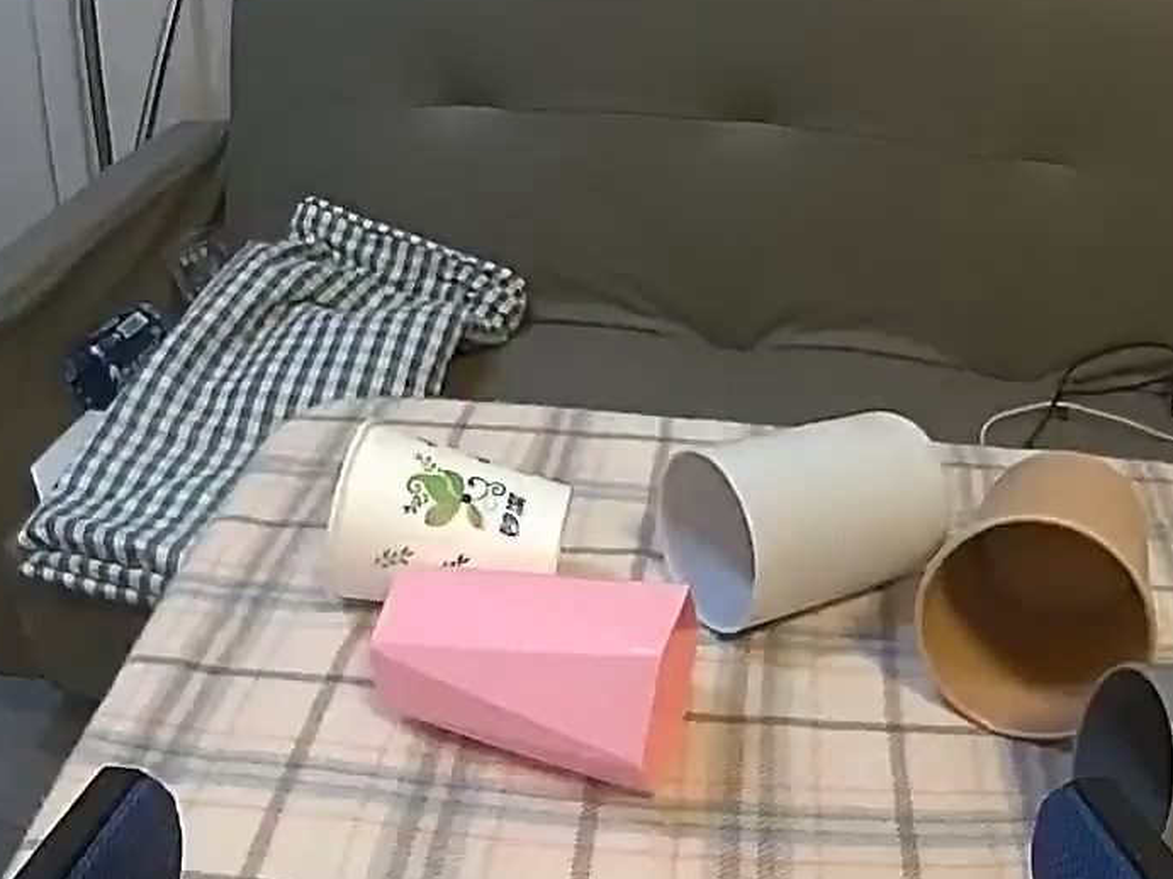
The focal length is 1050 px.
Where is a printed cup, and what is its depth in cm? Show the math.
Pixel: (443, 513)
Endpoints: (328, 503), (560, 550)
Span in pixels = √((560 - 328)² + (550 - 503)²) = 237 px
Physical span ≈ 8.3 cm
Depth = focal length × physical span / span in pixels = 1050 × 8.3 / 237 = 36.8 cm
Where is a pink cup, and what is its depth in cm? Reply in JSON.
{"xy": [538, 681], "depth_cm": 30.8}
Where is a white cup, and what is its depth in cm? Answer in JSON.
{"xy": [800, 513], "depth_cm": 36.8}
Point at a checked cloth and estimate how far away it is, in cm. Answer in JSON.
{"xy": [287, 357], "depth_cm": 87.5}
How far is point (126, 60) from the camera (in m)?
1.150
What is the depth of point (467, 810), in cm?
32.0
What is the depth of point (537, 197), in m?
1.042
